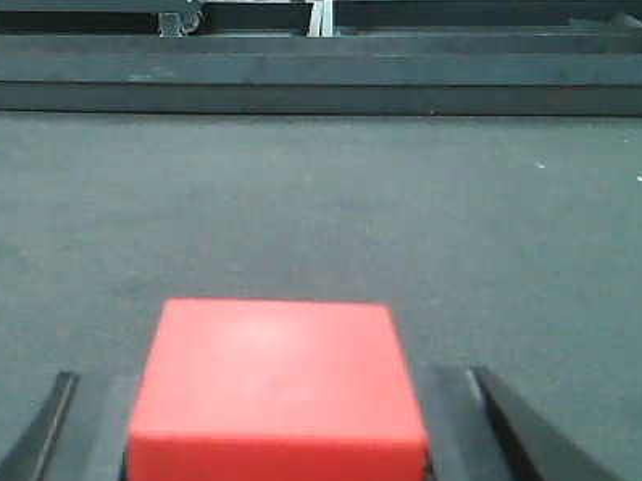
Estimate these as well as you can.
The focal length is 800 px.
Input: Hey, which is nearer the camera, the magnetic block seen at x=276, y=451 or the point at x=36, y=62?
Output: The magnetic block seen at x=276, y=451
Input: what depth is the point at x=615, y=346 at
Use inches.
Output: 21.8in
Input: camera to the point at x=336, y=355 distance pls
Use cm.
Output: 10.5cm
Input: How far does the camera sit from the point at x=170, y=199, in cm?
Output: 76.7cm
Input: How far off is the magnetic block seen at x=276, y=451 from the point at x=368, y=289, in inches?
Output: 21.0in
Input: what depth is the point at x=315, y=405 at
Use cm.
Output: 9.3cm
